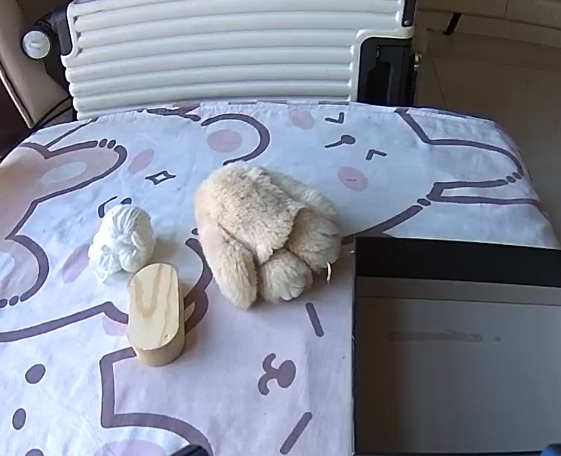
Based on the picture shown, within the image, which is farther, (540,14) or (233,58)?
(540,14)

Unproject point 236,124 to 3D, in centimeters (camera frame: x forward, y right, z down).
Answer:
(65.8, -6.0, -13.6)

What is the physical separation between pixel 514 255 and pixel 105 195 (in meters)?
0.451

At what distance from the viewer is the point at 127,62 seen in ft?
2.211

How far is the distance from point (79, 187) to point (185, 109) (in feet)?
0.601

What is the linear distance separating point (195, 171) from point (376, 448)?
1.267 feet

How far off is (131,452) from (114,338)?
0.111 metres

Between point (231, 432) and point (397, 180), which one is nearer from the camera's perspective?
point (231, 432)

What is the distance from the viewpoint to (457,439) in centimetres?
32.4

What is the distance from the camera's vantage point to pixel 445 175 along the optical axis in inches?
21.98

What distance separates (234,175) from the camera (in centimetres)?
46.1

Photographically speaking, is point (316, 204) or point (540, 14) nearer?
point (316, 204)

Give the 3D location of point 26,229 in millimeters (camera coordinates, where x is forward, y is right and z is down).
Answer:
(559, -306, -12)

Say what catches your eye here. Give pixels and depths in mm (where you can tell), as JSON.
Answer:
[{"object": "empty black box", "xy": [362, 369]}, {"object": "white yarn ball", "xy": [124, 243], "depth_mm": 461}, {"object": "furry cream paw toy", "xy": [267, 233], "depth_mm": 417}, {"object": "oval wooden block", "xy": [156, 315], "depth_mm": 408}, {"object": "white ribbed suitcase", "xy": [239, 50], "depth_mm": 653}]

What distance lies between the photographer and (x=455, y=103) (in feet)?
3.498

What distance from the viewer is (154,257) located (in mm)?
494

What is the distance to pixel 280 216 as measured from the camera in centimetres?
42.0

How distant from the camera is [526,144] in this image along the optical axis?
3.068 ft
